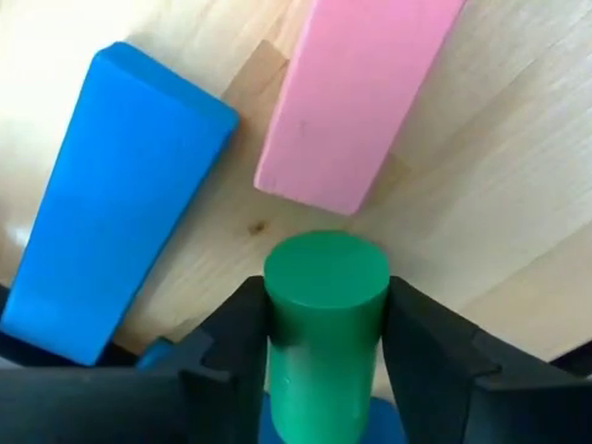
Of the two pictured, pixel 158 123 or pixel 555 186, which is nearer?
pixel 158 123

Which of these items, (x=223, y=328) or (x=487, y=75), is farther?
(x=487, y=75)

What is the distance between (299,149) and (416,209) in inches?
1.68

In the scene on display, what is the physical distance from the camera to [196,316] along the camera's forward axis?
129 millimetres

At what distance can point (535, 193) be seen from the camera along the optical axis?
10.8 centimetres

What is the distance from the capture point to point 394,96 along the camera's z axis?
78 millimetres

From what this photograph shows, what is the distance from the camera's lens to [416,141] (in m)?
0.099

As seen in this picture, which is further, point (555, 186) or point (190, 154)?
point (555, 186)

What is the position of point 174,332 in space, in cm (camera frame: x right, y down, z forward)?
(-4.2, 3.8, 13.4)

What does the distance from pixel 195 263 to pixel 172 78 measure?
5.5 centimetres

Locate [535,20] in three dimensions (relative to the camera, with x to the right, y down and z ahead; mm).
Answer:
(50, -42, 85)

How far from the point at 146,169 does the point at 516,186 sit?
92 mm

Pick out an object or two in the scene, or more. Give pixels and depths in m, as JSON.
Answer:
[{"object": "green cylinder block", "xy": [327, 265], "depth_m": 0.095}, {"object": "blue bar", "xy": [117, 204], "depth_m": 0.088}, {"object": "pink bar", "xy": [358, 93], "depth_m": 0.077}]

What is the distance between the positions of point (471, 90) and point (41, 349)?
0.144 m

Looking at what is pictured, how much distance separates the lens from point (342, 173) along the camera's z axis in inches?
3.41

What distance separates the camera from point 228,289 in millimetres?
123

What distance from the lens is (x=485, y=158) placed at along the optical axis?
0.334 feet

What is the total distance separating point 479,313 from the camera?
0.132 metres
